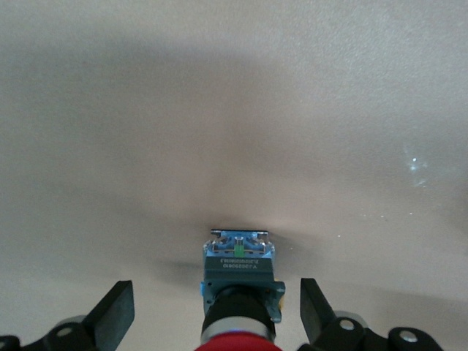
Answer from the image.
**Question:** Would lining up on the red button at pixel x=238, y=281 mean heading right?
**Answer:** Yep

